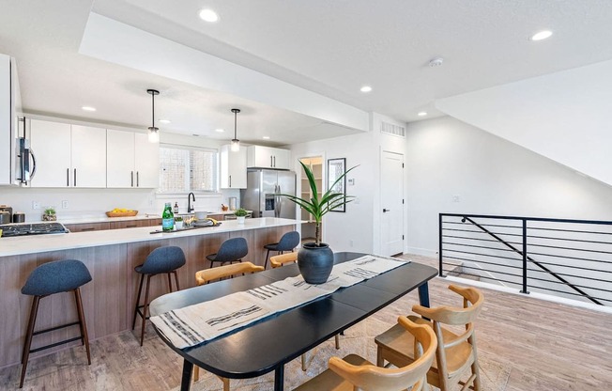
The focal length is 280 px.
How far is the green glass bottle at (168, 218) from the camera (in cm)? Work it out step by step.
Endpoints: (167, 202), (167, 231)
Real span ≈ 30.8 cm
Apparent span = 231 − 202 = 29 px
Distance = focal length × real span / apparent span = 280 × 30.8 / 29 = 297.4 cm
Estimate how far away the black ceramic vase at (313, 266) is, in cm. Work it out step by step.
Endpoints: (314, 242), (314, 284)
Real span ≈ 25.9 cm
Apparent span = 284 − 242 = 42 px
Distance = focal length × real span / apparent span = 280 × 25.9 / 42 = 172.7 cm
